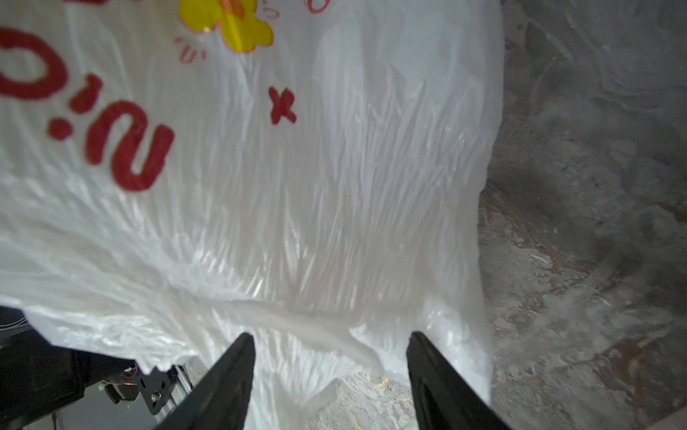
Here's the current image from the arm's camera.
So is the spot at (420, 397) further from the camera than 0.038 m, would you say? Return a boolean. true
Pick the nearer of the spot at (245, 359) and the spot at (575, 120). spot at (245, 359)
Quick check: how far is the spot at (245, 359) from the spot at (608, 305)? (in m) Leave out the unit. 0.213
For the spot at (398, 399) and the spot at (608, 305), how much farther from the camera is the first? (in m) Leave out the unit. 0.051
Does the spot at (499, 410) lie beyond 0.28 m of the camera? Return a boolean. false
